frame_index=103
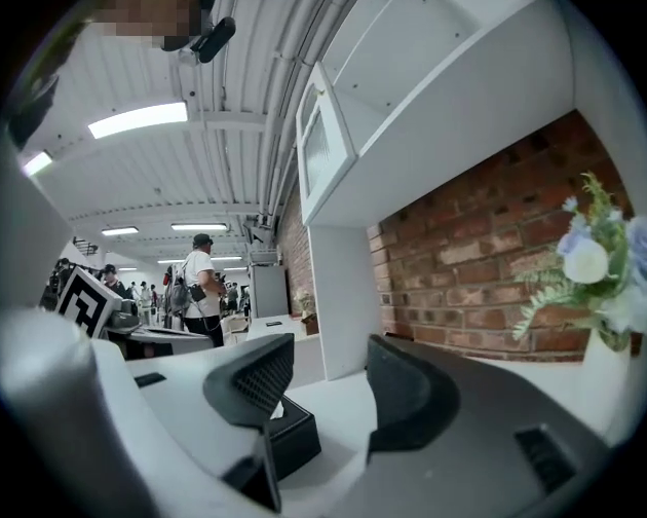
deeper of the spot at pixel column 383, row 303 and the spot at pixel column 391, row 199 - The spot at pixel column 383, row 303.
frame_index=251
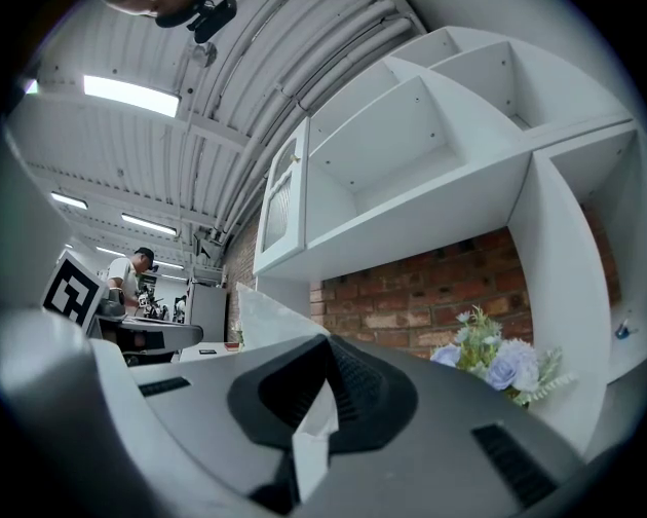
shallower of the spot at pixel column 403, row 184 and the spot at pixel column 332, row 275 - The spot at pixel column 403, row 184.
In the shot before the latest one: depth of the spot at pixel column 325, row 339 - 429 mm.
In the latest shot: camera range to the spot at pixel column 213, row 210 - 2460 mm.
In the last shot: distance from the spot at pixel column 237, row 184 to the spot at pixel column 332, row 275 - 1762 mm.
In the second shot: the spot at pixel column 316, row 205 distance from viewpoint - 401 mm.
